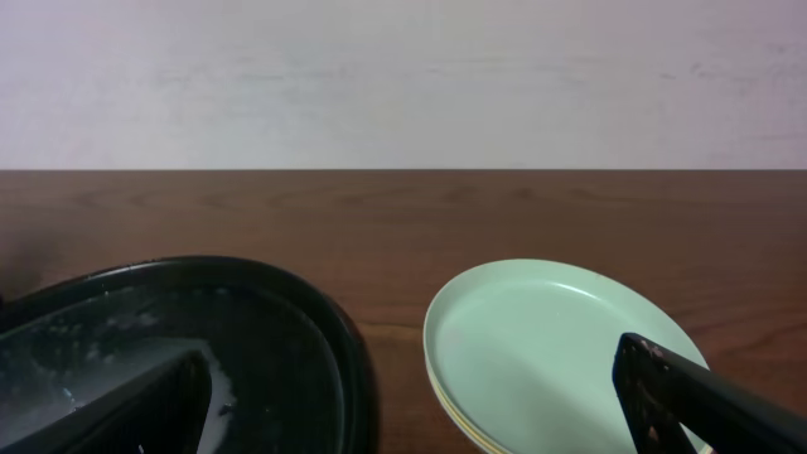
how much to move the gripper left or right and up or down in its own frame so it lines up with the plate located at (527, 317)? 10.3 cm right, 13.5 cm down
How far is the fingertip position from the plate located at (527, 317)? 26.2 cm
